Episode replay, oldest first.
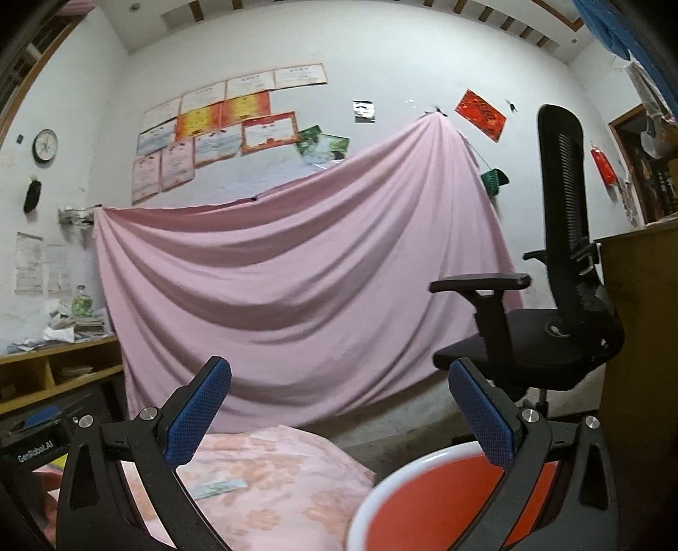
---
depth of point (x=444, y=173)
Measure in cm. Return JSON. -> {"value_cm": 107.0}
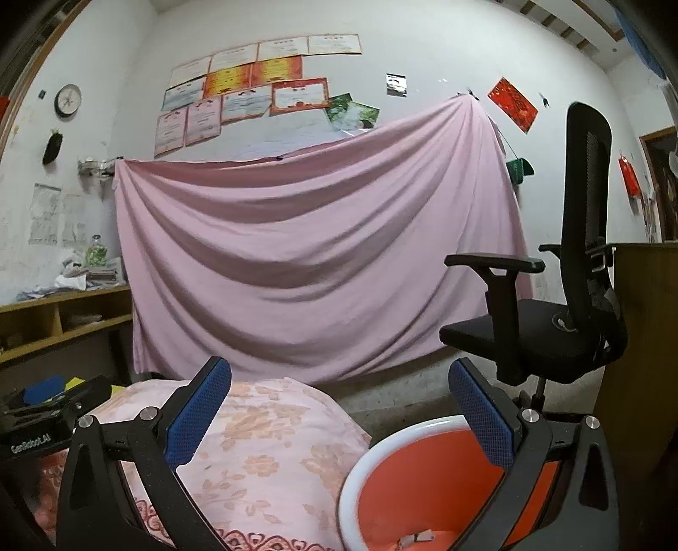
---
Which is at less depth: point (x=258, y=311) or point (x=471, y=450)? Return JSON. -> {"value": "point (x=471, y=450)"}
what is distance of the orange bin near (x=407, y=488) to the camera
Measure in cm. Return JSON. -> {"value_cm": 25.7}
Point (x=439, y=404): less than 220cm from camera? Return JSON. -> {"value": true}
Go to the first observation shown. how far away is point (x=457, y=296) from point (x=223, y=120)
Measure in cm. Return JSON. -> {"value_cm": 143.2}
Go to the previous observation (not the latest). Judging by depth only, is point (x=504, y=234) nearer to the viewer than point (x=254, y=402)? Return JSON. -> {"value": false}
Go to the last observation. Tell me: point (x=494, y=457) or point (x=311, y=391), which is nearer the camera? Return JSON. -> {"value": "point (x=494, y=457)"}
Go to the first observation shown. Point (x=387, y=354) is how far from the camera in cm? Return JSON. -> {"value_cm": 97.4}
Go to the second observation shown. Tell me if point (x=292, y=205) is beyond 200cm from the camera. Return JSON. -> {"value": false}
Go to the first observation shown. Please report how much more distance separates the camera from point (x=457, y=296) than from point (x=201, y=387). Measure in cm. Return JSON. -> {"value_cm": 95.6}
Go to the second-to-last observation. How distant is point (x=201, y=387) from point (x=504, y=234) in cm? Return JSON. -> {"value_cm": 139.6}
